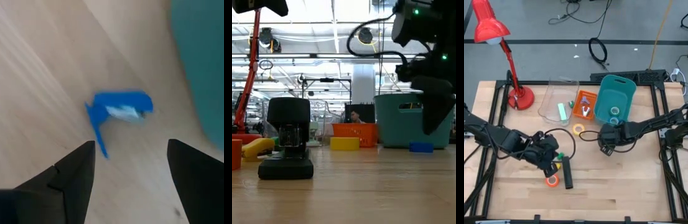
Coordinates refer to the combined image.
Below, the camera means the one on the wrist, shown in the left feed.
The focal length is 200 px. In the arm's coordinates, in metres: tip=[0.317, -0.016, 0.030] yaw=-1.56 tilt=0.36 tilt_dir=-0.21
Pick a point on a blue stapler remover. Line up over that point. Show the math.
Blue stapler remover: at (116, 111)
Where the gripper would land: (122, 139)
Error right in the image ≈ -0.006 m
Error up in the image ≈ 0.020 m
Image right, in the arm's axes = (cos(yaw), sin(yaw)) = (cos(-1.56), sin(-1.56)) = (0.011, -1.000)
Image up, in the arm's axes = (-sin(yaw), cos(yaw)) = (1.000, 0.011)
Move = error right · image right + error up · image up = -0.006 · (0.011, -1.000) + 0.020 · (1.000, 0.011) = (0.020, 0.006) m
New position = tip + move = (0.317, -0.016) + (0.020, 0.006) = (0.337, -0.010) m
Distance to move = √(0.020² + 0.006²) = 0.021 m
Lined up to begin with (within 0.02 m)? 0.021 ≥ 0.02, so no
